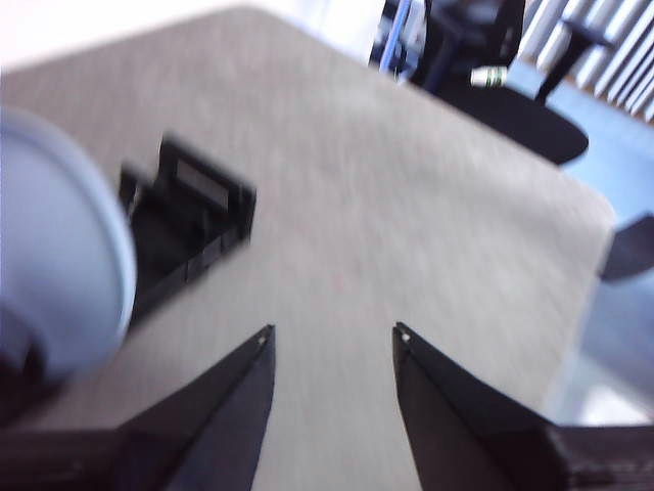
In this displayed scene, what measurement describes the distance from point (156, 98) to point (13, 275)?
1.264 feet

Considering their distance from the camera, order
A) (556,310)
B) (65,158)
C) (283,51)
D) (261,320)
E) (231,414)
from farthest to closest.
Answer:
(283,51) → (556,310) → (261,320) → (65,158) → (231,414)

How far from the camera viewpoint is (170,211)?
0.474 metres

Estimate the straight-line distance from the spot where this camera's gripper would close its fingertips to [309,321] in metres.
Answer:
0.341

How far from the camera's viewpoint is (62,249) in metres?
0.330

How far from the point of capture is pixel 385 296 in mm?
514

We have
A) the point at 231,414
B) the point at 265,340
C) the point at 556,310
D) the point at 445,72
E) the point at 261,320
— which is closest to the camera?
the point at 231,414

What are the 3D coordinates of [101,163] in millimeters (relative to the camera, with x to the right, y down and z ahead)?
(-273, -98, 547)

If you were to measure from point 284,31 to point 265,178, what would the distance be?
16.51 inches

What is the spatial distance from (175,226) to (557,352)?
438 millimetres

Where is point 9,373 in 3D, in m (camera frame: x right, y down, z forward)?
(-0.247, 0.097, 0.354)

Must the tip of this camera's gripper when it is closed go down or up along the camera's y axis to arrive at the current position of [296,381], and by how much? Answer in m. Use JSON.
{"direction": "down", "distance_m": 0.097}

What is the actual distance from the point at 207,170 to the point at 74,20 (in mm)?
388

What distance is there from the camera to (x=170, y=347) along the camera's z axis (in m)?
0.420

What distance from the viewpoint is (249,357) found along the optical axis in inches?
4.23

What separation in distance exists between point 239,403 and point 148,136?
570 millimetres

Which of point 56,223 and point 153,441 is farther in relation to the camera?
point 56,223

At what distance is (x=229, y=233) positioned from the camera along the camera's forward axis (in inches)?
19.08

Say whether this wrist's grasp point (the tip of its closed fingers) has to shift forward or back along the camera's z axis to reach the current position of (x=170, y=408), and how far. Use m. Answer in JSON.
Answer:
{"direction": "back", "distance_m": 0.047}

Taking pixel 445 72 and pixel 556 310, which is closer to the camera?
pixel 556 310

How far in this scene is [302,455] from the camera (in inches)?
15.18

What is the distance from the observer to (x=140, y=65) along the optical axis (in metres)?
0.689

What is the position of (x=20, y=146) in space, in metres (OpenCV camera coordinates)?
(-0.211, -0.067, 0.313)

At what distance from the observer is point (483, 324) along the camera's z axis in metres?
0.522

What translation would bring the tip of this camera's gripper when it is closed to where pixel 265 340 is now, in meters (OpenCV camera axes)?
(-0.018, -0.003, -0.014)

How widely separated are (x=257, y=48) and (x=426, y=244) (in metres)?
0.474
